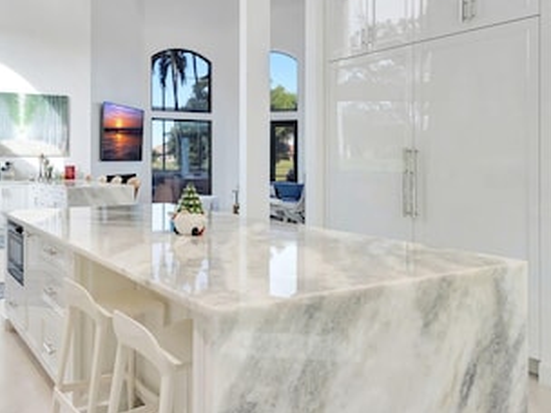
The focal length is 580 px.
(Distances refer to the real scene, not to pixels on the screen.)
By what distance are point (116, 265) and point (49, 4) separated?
7.87 metres

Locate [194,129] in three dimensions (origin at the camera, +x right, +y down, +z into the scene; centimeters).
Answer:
(-174, -166, 1212)

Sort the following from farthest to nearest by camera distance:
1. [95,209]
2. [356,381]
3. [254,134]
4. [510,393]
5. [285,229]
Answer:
1. [254,134]
2. [95,209]
3. [285,229]
4. [510,393]
5. [356,381]

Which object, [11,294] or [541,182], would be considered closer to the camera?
[541,182]

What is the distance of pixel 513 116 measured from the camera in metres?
3.45

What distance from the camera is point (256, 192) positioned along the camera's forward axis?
16.3ft

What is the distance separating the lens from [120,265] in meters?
1.96

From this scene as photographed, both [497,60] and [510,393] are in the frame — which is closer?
[510,393]

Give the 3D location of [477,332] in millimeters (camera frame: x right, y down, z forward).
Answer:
(679, 421, 2102)

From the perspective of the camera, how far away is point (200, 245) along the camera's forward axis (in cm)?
241

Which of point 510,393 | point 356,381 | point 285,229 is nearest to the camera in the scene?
point 356,381

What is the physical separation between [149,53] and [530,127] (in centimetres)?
906

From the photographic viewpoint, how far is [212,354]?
1.51 m

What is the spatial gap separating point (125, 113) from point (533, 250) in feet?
25.5

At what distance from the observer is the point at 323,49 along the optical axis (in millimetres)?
4661

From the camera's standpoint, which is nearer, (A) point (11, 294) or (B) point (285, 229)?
(B) point (285, 229)

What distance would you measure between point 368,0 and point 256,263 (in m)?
2.85

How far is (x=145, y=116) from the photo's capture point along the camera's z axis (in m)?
10.6

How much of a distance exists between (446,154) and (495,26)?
0.83 m

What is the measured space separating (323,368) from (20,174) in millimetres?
7784

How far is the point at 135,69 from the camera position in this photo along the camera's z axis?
1032cm

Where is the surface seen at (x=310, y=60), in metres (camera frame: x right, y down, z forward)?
(0.28, -1.20, 4.70)

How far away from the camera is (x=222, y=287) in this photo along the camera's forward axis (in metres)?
1.70
